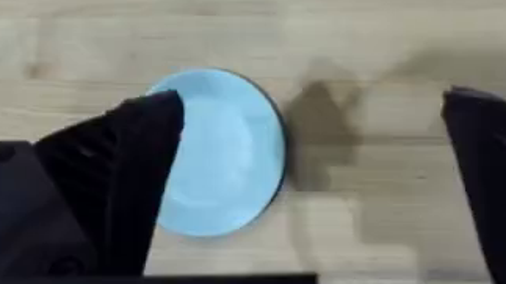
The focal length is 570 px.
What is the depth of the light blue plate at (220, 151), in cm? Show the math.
True size ≈ 11.3 cm
Edge pixels: (212, 69), (226, 234)
Apparent size = √((226 − 212)² + (234 − 69)²) = 166 px
Distance = focal length × true size / apparent size = 570 × 11.3 / 166 = 38.8 cm
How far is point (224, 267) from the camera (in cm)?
39.4
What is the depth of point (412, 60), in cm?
39.0
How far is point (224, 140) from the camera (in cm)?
39.5
